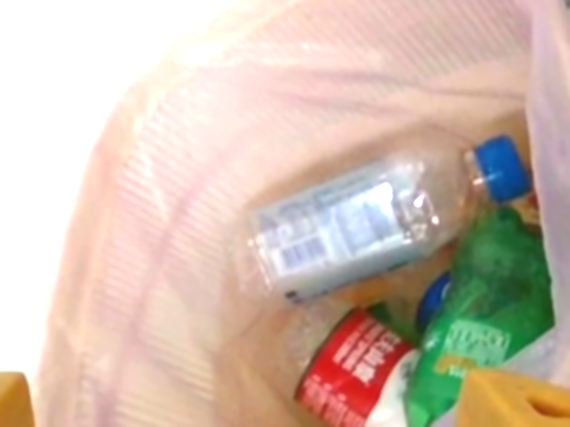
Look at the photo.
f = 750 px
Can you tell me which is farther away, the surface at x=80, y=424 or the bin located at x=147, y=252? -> The bin located at x=147, y=252, I'd say.
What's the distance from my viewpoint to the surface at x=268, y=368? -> It's roughly 44.1 centimetres from the lens.
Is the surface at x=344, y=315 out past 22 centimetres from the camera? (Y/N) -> Y.
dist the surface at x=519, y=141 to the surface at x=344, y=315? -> Around 13.4 centimetres.
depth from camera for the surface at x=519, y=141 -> About 39.9 centimetres.
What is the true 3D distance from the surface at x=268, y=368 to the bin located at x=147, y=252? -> About 10.5 centimetres.
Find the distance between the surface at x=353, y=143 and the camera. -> Depth: 44.5 centimetres.
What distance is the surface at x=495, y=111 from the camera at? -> It's about 40.0 centimetres away.
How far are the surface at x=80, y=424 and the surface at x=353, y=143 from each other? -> Straight line: 21.8 centimetres.
